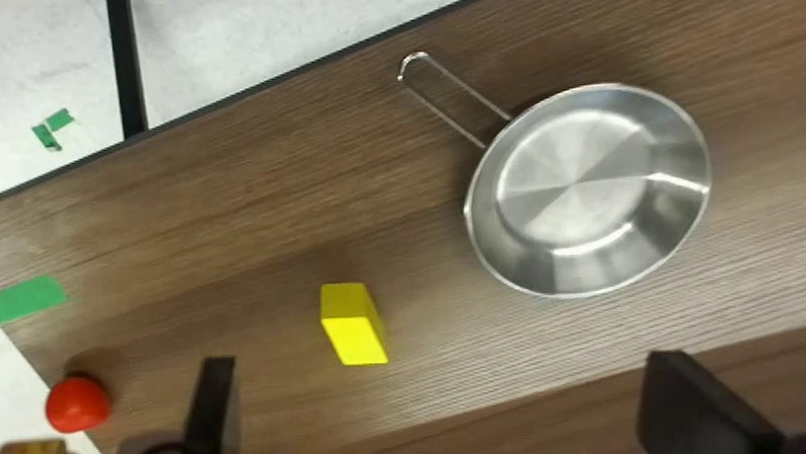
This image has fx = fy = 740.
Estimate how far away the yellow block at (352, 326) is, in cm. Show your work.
Actual size ≈ 5.3 cm
Edges: (347, 283), (357, 364)
Apparent size = √((357 - 347)² + (364 - 283)²) = 82 px
Depth = focal length × actual size / apparent size = 740 × 5.3 / 82 = 47.8 cm
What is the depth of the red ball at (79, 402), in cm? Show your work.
Actual size ≈ 4.2 cm
Edges: (45, 411), (105, 396)
Apparent size = √((105 - 45)² + (411 - 396)²) = 62 px
Depth = focal length × actual size / apparent size = 740 × 4.2 / 62 = 50.1 cm
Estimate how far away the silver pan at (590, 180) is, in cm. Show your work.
Actual size ≈ 12.4 cm
Edges: (527, 292), (560, 93)
Apparent size = √((560 - 527)² + (292 - 93)²) = 202 px
Depth = focal length × actual size / apparent size = 740 × 12.4 / 202 = 45.4 cm
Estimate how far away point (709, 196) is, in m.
0.445
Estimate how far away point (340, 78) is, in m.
0.417
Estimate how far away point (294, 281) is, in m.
0.492
